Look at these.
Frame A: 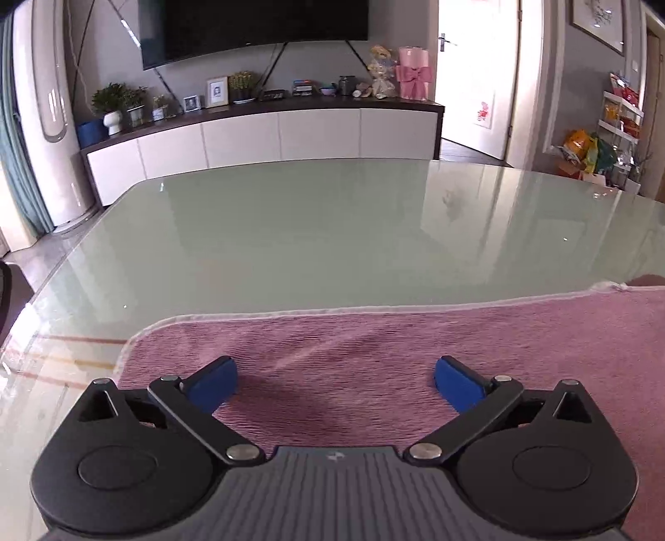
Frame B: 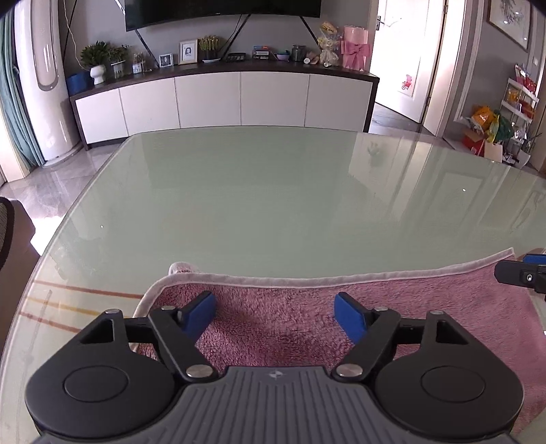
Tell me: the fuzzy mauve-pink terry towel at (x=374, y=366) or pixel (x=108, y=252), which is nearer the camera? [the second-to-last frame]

Of the fuzzy mauve-pink terry towel at (x=374, y=366) and pixel (x=108, y=252), the camera is closer to the fuzzy mauve-pink terry towel at (x=374, y=366).

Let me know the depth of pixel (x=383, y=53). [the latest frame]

The z-distance from the camera to pixel (x=383, y=53) is 183 centimetres.

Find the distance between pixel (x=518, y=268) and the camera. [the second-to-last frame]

The distance between the lens and pixel (x=518, y=268) is 22 centimetres.

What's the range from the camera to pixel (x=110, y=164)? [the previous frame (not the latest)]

Along the camera's viewing axis, pixel (x=110, y=164) is 126 centimetres out.

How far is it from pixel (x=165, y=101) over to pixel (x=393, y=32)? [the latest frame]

As the crow flies, pixel (x=165, y=101) to pixel (x=393, y=32) is 209 centimetres.

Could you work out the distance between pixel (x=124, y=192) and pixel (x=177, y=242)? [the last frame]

Taking depth into account, pixel (x=124, y=192) and pixel (x=177, y=242) are 12 centimetres apart.

